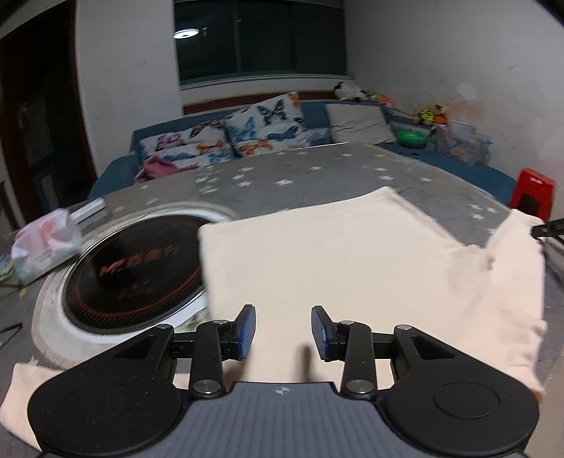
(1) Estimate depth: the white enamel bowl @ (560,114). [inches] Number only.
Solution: not in the image
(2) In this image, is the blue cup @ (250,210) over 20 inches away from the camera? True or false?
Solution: not in this picture
